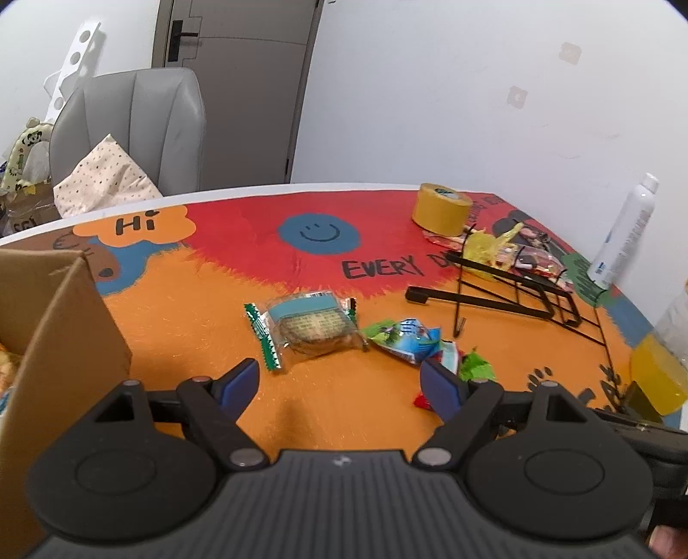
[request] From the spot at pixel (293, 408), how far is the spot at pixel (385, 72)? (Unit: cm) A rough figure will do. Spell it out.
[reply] one hundred twenty-four centimetres
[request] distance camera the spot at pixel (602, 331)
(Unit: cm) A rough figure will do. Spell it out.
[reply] thirty-three centimetres
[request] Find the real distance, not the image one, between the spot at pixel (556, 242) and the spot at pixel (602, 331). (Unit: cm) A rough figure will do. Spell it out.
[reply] twenty-nine centimetres
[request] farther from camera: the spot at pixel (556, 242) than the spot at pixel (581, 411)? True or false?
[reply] true
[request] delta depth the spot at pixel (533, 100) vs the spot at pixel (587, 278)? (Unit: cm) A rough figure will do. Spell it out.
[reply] eleven centimetres
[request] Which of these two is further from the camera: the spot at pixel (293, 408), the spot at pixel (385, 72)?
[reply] the spot at pixel (385, 72)
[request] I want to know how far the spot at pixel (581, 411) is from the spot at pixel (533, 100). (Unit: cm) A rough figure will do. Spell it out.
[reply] eighty-two centimetres
